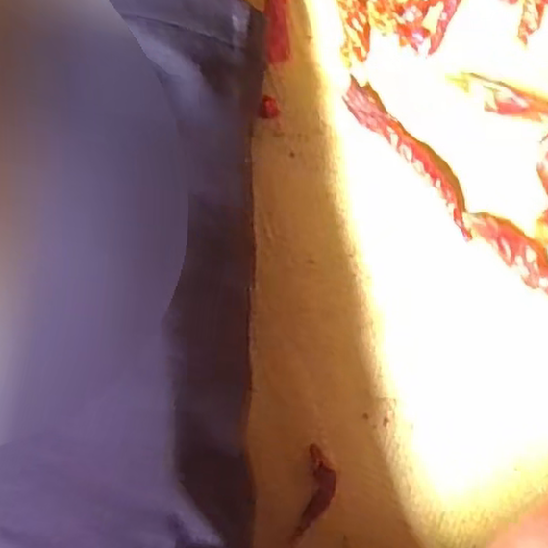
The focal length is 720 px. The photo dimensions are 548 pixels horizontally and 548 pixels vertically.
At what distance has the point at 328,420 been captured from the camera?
0.36m

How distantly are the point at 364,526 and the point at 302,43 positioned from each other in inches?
9.37

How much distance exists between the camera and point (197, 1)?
0.30 metres

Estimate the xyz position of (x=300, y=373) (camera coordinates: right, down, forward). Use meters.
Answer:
(0.014, 0.049, 0.355)

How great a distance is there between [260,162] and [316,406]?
12.2 cm

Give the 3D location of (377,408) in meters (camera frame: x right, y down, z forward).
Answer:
(0.052, 0.066, 0.353)

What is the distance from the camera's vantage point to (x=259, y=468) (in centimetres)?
35.6

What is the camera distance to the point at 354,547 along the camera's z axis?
355 mm

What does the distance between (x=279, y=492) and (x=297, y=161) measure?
0.16 m

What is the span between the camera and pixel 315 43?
34.4cm

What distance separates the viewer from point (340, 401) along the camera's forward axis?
14.00 inches

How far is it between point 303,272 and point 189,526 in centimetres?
13.6

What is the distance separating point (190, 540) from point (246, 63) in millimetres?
189

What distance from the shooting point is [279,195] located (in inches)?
13.75

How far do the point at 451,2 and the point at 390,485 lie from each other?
23.3cm

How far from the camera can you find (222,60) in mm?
295

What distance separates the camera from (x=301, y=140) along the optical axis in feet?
1.14

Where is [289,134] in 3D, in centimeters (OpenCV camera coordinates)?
(0.8, -6.8, 34.6)
